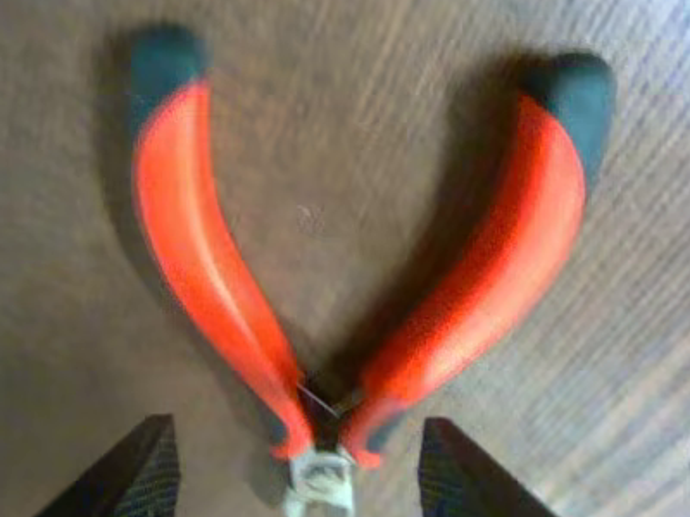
Which side of the fingers is the red pliers at (494, 285) on, and how far over? Answer in a sentence. Answer: The left/right gap between the gripper fingers and the red pliers at (494, 285) measures 0.03 metres to the right.
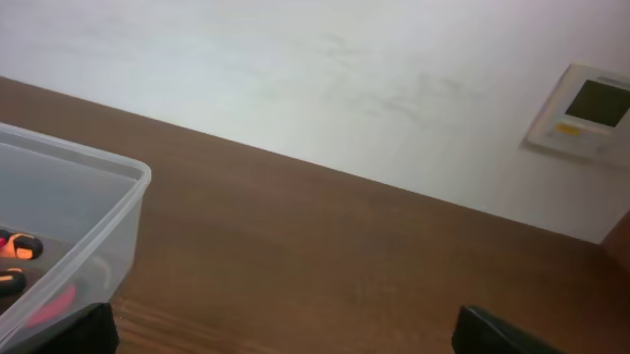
Which side of the fingers is the container at (26, 182) on, and how far over? Answer in a sentence. Answer: The left/right gap between the gripper fingers and the container at (26, 182) measures 0.22 metres to the left.
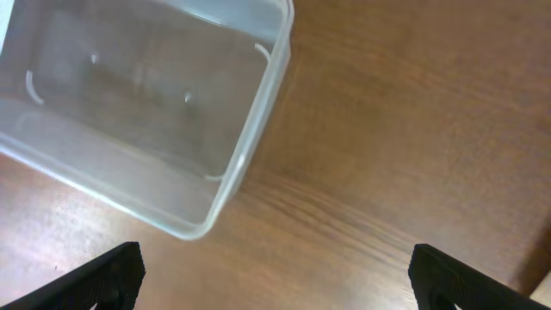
Which side of the fingers is the container at (140, 78) on, and how far over? Answer in a sentence. Answer: The left/right gap between the gripper fingers and the container at (140, 78) measures 0.15 metres to the left.
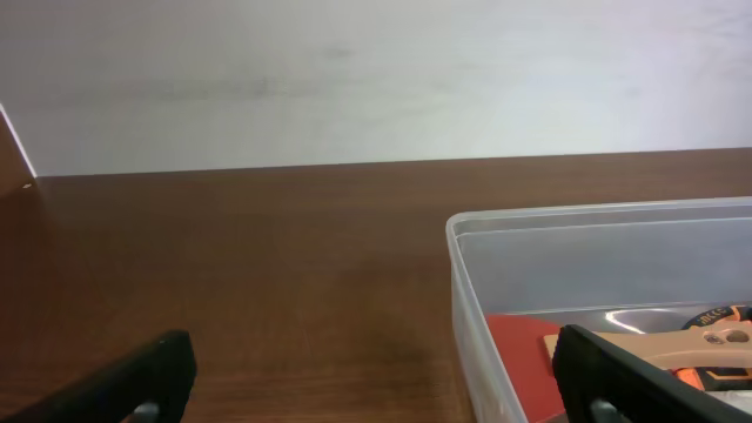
Which side of the fingers is the container at (612, 268) on, and how far over? Answer in a sentence. Answer: The left/right gap between the gripper fingers and the container at (612, 268) measures 0.19 metres to the right.
